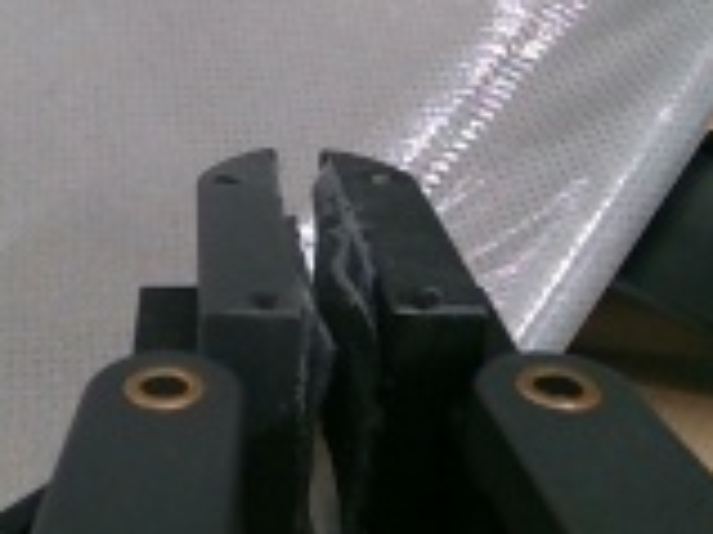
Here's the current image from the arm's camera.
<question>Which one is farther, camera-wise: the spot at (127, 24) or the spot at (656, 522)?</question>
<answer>spot at (127, 24)</answer>
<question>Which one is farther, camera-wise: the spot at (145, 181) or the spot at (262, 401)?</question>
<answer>spot at (145, 181)</answer>
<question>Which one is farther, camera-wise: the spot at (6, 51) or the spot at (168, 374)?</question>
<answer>spot at (6, 51)</answer>
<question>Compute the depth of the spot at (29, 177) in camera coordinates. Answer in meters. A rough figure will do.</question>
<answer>0.14</answer>
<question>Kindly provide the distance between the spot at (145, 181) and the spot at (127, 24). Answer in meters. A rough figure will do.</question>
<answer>0.03</answer>
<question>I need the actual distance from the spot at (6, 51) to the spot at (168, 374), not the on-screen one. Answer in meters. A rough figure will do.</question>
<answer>0.10</answer>
